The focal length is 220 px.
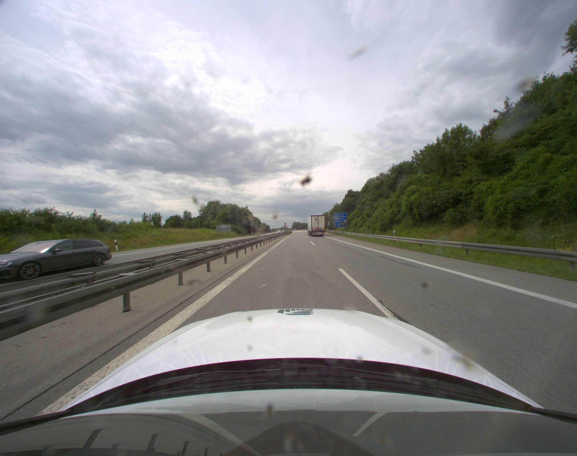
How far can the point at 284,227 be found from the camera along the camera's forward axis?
7207 cm

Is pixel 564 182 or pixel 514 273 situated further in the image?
pixel 564 182

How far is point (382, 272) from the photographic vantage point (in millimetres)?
7359

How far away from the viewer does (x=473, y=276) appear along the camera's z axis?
6.80 m

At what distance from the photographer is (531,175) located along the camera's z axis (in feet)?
41.6

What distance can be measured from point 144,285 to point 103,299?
808mm

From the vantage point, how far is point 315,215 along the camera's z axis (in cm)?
3869

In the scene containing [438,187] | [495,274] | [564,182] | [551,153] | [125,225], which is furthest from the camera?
[125,225]

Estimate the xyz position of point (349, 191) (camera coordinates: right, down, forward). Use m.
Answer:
(17.00, -10.45, 64.82)

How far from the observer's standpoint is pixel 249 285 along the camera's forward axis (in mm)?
5891

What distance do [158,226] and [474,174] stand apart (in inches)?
1840

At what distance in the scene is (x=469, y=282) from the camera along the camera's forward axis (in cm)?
594

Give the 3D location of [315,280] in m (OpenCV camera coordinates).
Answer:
(0.69, 1.56, 6.37)

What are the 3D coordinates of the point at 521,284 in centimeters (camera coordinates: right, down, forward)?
(595, 147, 560)

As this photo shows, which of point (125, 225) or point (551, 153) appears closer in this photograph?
point (551, 153)

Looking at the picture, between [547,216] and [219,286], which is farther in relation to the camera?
[547,216]

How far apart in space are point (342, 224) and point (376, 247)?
1655 inches

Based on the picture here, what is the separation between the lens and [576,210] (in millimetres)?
11477

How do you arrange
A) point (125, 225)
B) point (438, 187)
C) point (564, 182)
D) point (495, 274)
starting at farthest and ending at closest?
point (125, 225), point (438, 187), point (564, 182), point (495, 274)

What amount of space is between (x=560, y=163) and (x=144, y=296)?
1925 cm

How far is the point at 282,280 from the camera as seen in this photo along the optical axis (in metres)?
6.38

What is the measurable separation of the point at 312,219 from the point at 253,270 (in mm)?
31170

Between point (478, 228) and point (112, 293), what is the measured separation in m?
20.7
